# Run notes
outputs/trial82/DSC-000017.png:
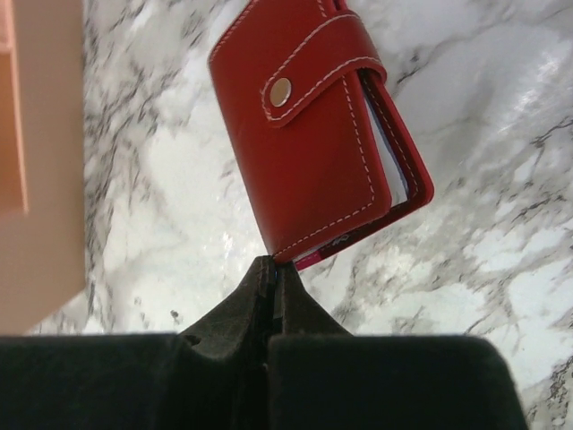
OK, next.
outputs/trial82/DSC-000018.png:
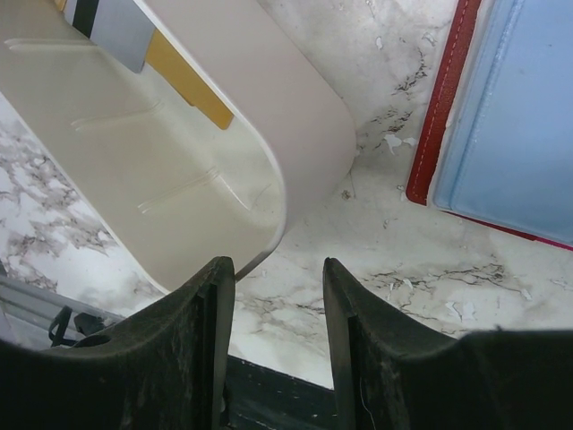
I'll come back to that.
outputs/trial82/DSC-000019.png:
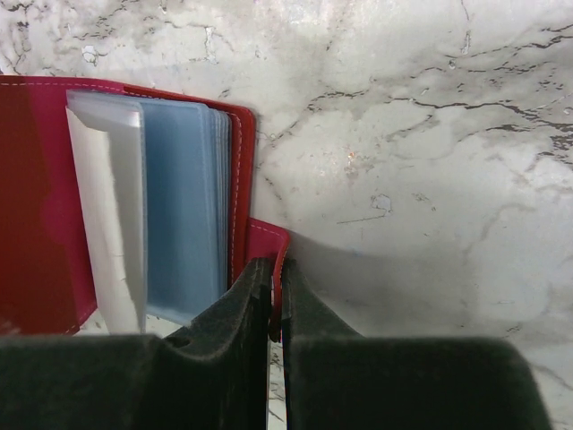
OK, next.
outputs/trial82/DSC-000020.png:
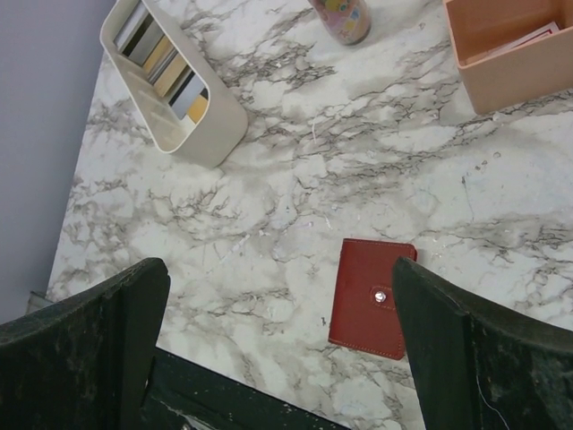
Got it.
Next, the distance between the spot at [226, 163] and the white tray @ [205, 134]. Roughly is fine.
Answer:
~6 centimetres.
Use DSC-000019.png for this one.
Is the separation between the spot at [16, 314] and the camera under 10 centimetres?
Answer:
No.
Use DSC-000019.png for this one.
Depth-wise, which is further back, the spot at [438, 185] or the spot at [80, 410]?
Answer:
The spot at [438, 185].
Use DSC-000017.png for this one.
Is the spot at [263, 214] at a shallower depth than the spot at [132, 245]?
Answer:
Yes.
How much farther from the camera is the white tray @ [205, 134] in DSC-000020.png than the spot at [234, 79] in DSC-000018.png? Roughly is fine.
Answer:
34 centimetres.
